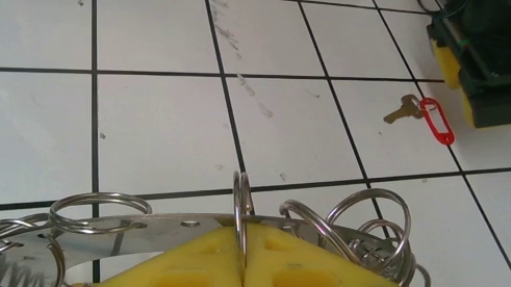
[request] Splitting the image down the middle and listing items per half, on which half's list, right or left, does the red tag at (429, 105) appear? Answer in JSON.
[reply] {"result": "right"}
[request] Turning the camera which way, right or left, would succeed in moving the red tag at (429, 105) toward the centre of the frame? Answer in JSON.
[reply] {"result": "right"}
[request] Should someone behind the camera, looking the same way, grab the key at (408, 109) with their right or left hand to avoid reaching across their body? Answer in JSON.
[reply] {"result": "right"}
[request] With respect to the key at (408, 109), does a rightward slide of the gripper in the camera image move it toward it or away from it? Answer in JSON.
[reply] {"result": "toward it"}
